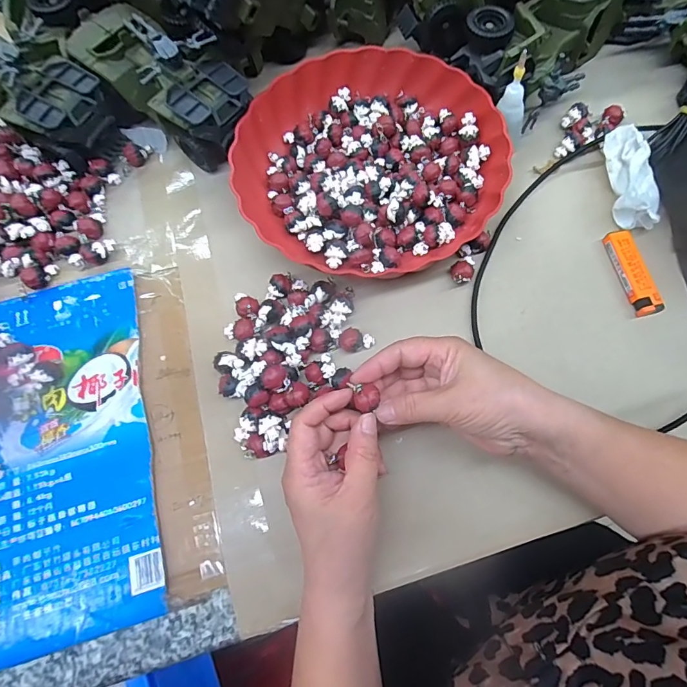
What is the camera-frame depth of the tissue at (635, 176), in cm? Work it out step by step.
Edge pixels: (623, 124), (639, 228)
Physical span across the view ≈ 9.9 cm
Apparent span = sqrt((639 - 623)^2 + (228 - 124)^2) = 105 px
Focal length ≈ 440 px
Distance from the camera = focal length * physical span / apparent span = 440 * 9.9 / 105 = 41.5 cm
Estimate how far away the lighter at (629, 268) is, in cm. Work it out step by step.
Edge pixels: (613, 232), (652, 314)
Physical span across the view ≈ 8.2 cm
Apparent span = sqrt((652 - 613)^2 + (314 - 232)^2) = 91 px
Distance from the camera = focal length * physical span / apparent span = 440 * 8.2 / 91 = 39.6 cm
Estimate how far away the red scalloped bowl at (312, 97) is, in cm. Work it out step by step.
Edge pixels: (228, 162), (511, 162)
Physical span across the view ≈ 27.0 cm
Apparent span = 511 - 228 = 283 px
Distance from the camera = focal length * physical span / apparent span = 440 * 27.0 / 283 = 42.0 cm
